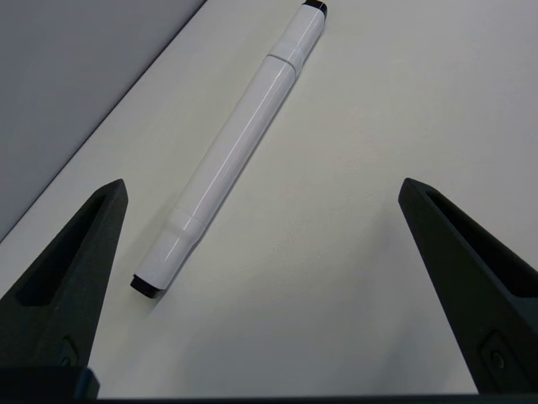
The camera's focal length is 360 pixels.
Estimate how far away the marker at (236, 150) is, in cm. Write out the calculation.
Actual size ≈ 1.8 cm
Edge pixels: (216, 138), (249, 158)
Apparent size = √((249 − 216)² + (158 − 138)²) = 39 px
Distance from the camera = focal length × actual size / apparent size = 360 × 1.8 / 39 = 16.6 cm
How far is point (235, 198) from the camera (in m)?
0.168
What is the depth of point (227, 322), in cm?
15.6
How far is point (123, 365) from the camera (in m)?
0.156
